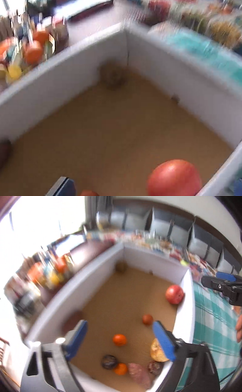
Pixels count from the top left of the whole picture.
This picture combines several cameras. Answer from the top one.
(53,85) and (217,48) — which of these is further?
(217,48)

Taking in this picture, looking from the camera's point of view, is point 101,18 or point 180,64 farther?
point 101,18

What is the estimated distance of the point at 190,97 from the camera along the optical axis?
0.283m

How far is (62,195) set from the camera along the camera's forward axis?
9.1 cm

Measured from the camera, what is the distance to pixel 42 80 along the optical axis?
0.312 meters

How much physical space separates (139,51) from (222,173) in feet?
0.832

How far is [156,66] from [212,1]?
819 millimetres

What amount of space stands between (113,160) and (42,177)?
124mm

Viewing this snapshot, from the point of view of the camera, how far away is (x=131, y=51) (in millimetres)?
357

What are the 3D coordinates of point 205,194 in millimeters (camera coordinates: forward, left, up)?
(138, -73, -85)

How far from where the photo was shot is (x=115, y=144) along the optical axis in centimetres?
29.3

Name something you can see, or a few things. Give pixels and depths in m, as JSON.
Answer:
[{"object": "red apple", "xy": [174, 188], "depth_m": 0.181}]

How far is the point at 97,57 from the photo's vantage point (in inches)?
14.07

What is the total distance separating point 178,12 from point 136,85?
589 mm

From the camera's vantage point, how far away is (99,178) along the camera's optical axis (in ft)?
0.850

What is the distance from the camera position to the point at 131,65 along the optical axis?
385mm

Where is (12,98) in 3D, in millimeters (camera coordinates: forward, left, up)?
(288, 189, 6)

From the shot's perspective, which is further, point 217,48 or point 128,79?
point 217,48
